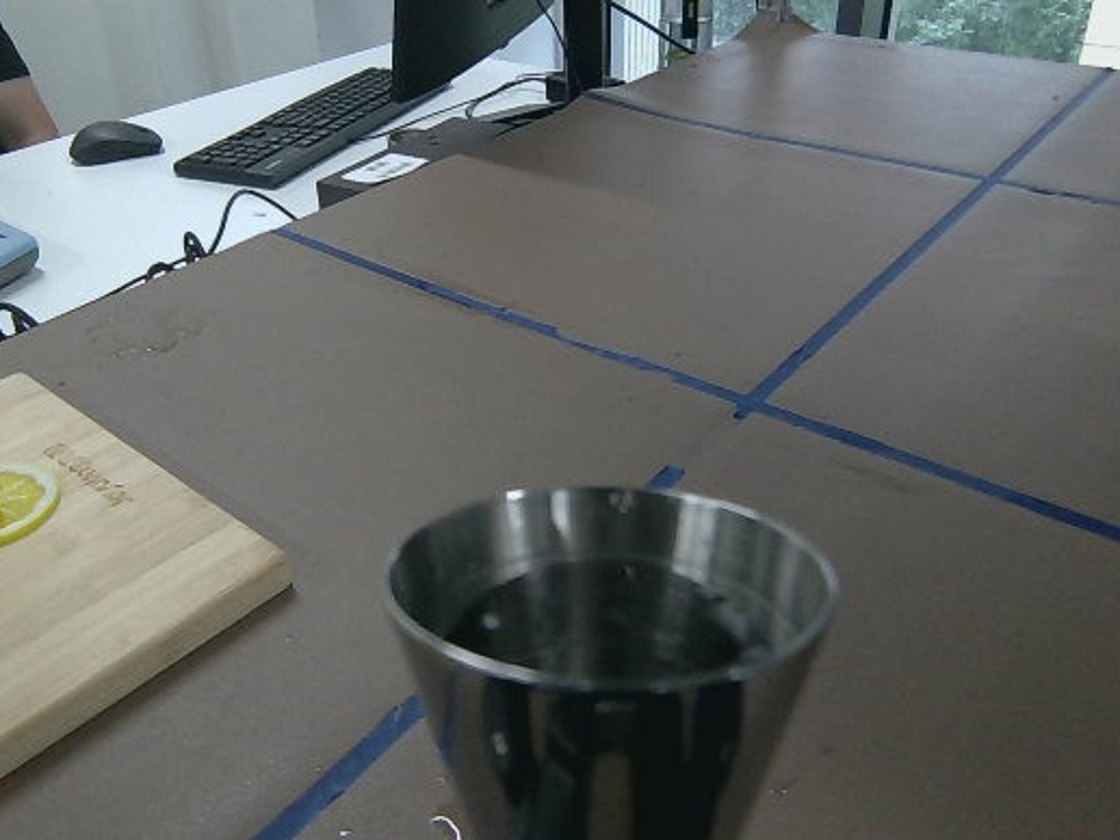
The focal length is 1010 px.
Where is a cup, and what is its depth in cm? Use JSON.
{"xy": [609, 644], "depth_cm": 13.0}
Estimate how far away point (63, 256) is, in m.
0.982
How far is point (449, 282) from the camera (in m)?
0.673
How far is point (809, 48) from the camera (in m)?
1.178
